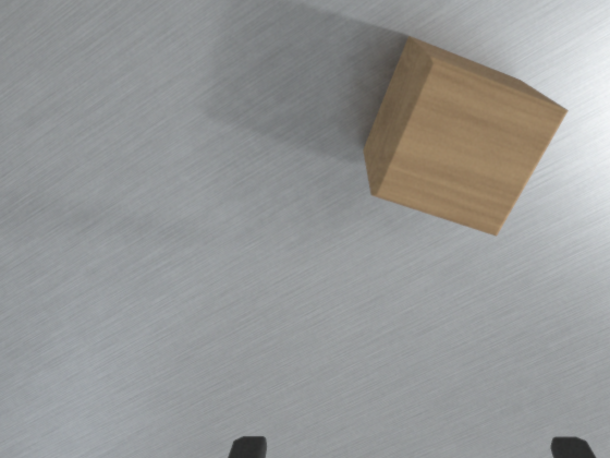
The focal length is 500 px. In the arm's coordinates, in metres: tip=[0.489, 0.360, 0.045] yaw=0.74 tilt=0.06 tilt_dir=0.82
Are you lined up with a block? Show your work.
Block: at (456, 137)
Where the gripper would land: (380, 277)
Offset right in the image ≈ 0.013 m
Offset up in the image ≈ 0.059 m
Image right, in the arm's axes = (cos(yaw), sin(yaw)) = (cos(0.74), sin(0.74)) = (0.738, 0.674)
Image up, in the arm's axes = (-sin(yaw), cos(yaw)) = (-0.674, 0.738)
Move = offset right * image right + offset up * image up = 0.013 * (0.738, 0.674) + 0.059 * (-0.674, 0.738) = (-0.030, 0.052) m
Target = tip + move = (0.489, 0.360) + (-0.030, 0.052) = (0.459, 0.412) m
Length of the move = sqrt((-0.030)^2 + 0.052^2) = 0.060 m
Lined up (within 0.02 m)? 0.060 >= 0.02, so no
